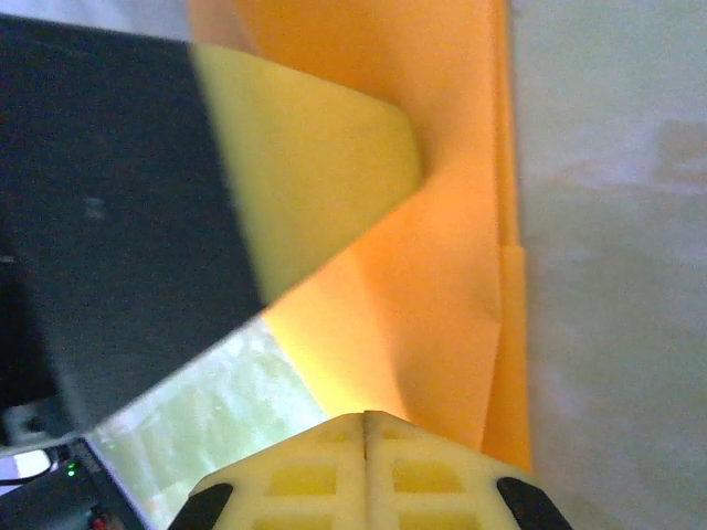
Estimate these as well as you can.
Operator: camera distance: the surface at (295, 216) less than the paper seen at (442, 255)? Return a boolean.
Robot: True
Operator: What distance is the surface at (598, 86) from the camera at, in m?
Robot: 0.06
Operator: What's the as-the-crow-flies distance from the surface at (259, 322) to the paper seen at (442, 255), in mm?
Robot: 74
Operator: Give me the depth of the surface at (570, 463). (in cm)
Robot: 8
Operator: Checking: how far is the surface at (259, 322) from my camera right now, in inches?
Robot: 5
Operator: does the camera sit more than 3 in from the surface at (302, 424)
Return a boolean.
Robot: True
